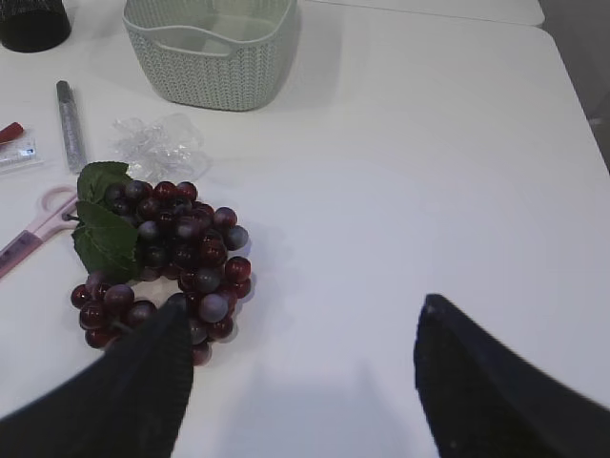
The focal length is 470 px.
Q1. left or right of the jaws: the pink scissors near <50, 221>
A1. Left.

Q2. What is the depth gap between the gripper fingertips and the pink scissors near <50, 221>, along the approach direction only? In centimetres, please. Don't use digits.
A2. Twenty-six centimetres.

